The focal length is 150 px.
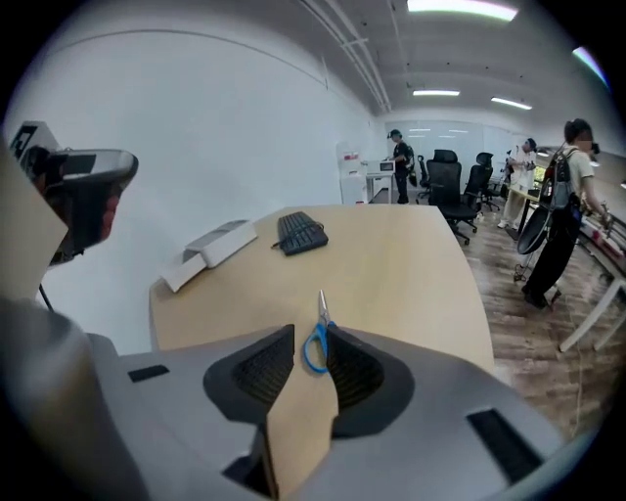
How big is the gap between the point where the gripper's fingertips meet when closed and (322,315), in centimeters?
14.3

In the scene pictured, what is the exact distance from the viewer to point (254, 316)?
260 mm

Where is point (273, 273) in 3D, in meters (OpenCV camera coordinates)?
(-0.100, 0.051, 0.373)

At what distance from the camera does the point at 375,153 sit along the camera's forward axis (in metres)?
3.324

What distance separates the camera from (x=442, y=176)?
1.325 metres

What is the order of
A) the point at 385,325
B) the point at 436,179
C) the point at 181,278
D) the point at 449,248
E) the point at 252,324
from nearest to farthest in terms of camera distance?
1. the point at 385,325
2. the point at 252,324
3. the point at 449,248
4. the point at 181,278
5. the point at 436,179

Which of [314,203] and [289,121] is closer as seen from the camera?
[289,121]

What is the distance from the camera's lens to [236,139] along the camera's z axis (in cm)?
68.1

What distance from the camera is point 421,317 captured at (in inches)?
7.49

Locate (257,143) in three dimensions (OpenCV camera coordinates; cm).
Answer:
(-35.6, -72.1, 80.2)

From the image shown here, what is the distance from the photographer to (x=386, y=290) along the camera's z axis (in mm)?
256

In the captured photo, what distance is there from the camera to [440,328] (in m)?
0.164

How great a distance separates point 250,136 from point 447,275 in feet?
3.772

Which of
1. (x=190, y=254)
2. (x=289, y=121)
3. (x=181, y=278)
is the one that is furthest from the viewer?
(x=289, y=121)

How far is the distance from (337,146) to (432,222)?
1709 millimetres

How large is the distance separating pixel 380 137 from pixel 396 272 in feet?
16.782

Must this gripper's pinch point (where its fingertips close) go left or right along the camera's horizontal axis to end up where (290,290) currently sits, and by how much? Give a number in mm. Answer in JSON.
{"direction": "left", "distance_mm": 41}

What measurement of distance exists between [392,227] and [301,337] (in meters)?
0.453

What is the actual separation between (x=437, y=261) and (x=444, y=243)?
0.351 feet

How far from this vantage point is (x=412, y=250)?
0.338 metres

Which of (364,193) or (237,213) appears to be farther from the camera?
(364,193)

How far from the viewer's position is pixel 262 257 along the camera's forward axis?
0.460m

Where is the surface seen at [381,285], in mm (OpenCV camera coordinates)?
(135, 61, 269)

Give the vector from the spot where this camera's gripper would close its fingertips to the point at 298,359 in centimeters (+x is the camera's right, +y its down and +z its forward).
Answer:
(-1.1, 9.2, 7.1)

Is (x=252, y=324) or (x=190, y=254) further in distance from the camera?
(x=190, y=254)

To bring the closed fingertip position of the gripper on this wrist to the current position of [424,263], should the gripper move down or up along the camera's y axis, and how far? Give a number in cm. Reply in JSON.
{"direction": "up", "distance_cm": 3.0}

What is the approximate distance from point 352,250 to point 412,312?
8.94 inches
